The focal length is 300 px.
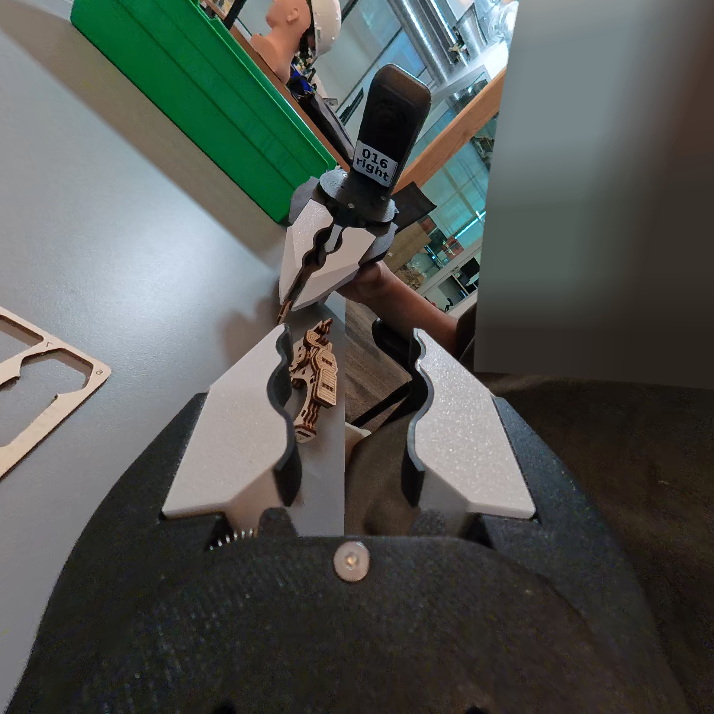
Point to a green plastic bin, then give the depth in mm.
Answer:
(200, 96), 333 mm

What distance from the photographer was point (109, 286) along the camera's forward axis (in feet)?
0.506

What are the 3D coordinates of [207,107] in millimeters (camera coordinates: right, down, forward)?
(-169, -282, 338)

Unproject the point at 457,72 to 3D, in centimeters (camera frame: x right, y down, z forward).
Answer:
(141.6, -399.2, 420.1)

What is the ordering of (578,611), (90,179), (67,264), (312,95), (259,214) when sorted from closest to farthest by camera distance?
1. (578,611)
2. (67,264)
3. (90,179)
4. (259,214)
5. (312,95)

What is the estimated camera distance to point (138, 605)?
0.048 m

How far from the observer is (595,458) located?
0.688 ft

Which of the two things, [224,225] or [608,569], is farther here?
[224,225]

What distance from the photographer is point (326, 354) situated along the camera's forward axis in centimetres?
20.4

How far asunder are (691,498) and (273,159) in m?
0.474

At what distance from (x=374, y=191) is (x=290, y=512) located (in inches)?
10.57

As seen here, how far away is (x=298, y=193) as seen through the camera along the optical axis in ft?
0.805

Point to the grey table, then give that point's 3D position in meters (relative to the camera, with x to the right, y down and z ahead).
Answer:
(116, 251), at (-0.138, -0.061, 0.172)

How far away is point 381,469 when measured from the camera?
0.276 m

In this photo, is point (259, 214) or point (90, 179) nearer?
point (90, 179)

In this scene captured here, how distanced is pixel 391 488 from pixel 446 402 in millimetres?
206

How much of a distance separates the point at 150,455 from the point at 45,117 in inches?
10.39

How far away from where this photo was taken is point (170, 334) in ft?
0.541

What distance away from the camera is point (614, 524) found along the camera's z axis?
18.7 cm
